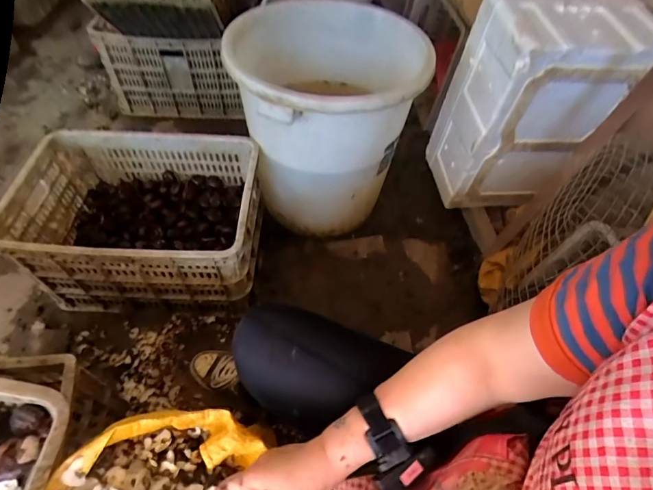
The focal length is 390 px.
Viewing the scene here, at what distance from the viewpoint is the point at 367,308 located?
1025 millimetres

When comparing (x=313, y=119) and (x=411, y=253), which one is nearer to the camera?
(x=313, y=119)

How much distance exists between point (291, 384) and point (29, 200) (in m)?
0.805

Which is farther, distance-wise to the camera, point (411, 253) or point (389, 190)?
point (389, 190)

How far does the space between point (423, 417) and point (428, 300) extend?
0.691 m

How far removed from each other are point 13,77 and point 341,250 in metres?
1.611

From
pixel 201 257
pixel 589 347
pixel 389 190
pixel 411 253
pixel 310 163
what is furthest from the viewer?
pixel 389 190

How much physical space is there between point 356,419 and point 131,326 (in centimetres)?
76.4

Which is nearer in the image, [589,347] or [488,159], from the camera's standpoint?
[589,347]

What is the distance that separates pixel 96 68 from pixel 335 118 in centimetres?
146.4

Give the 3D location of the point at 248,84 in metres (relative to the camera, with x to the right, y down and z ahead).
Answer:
(-0.153, -0.316, 0.772)

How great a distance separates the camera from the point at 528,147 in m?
0.993

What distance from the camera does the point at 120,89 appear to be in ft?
4.623

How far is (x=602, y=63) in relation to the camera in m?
0.812

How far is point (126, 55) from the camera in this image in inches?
51.26

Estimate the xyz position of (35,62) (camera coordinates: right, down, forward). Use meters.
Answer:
(-1.280, -0.800, 1.708)

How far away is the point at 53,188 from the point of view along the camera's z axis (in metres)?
0.959

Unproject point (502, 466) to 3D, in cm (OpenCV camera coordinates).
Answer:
(15.2, 19.1, 33.1)

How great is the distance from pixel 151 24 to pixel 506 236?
3.914 ft

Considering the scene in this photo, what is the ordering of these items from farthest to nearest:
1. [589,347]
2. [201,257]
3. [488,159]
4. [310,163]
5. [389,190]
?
[389,190] → [488,159] → [310,163] → [201,257] → [589,347]

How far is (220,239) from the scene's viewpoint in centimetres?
97.6

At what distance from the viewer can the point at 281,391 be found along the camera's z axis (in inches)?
18.73

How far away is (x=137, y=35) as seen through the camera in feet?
4.070
